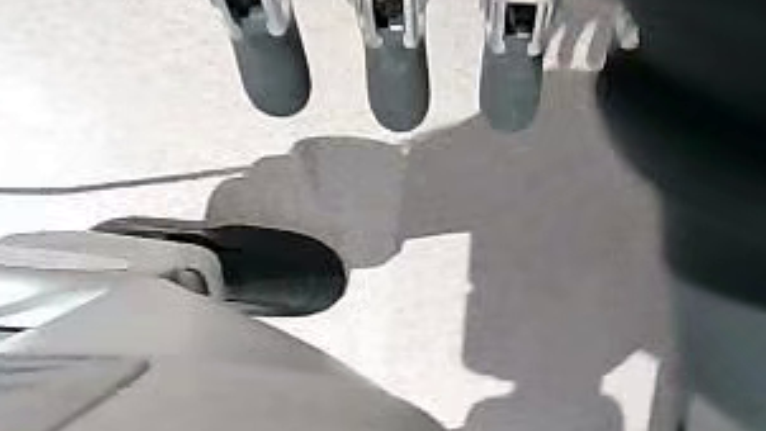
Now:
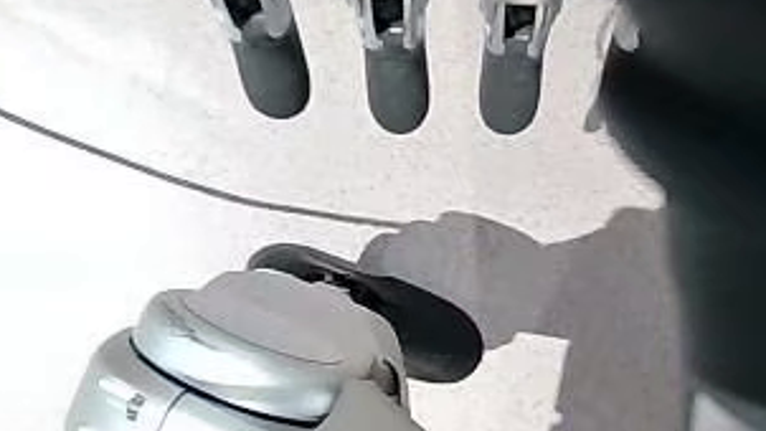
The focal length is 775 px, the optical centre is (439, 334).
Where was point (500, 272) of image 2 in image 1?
[342, 189]
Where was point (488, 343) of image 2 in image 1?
[353, 262]
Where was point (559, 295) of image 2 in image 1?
[405, 195]
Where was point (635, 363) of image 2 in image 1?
[498, 239]
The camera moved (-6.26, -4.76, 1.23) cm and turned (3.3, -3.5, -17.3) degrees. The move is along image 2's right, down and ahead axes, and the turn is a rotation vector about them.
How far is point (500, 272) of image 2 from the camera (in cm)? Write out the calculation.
In image 1: (342, 189)
Lens distortion: small
With the camera's turn undone = (342, 189) rotated by (-3.3, 3.5, 17.3) degrees = (430, 220)
Shift in x = 430 - 500 = -70 px
Pixels from centre = 430 - 439 = -9 px
Depth = (focal length * move right - pixels from centre * move ahead) / shift = (775 * (-6.26) - (-9) * 1.23) / (-70) = (-4851.5 - (-11.07)) / (-70) = -4840.43 / (-70) = 69.1 cm
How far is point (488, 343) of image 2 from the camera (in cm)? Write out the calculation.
In image 1: (353, 262)
Lens distortion: small
With the camera's turn undone = (353, 262) rotated by (-3.3, 3.5, 17.3) degrees = (419, 291)
Shift in x = 419 - 488 = -69 px
Pixels from centre = 419 - 439 = -20 px
Depth = (focal length * move right - pixels from centre * move ahead) / shift = (775 * (-6.26) - (-20) * 1.23) / (-69) = (-4851.5 - (-24.6)) / (-69) = -4826.9 / (-69) = 70.0 cm
